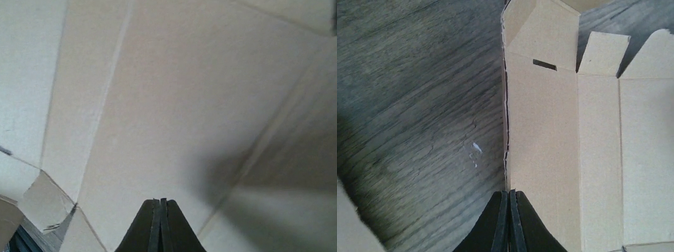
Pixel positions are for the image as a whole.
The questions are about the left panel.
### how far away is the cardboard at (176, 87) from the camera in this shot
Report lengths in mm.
Roughly 110 mm

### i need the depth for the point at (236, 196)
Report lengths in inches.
Roughly 3.8 in

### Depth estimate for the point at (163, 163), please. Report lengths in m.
Roughly 0.122 m

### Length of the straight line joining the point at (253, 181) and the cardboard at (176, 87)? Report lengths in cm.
Roughly 5.0 cm

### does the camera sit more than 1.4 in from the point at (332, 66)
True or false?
True

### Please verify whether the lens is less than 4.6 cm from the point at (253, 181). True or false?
False

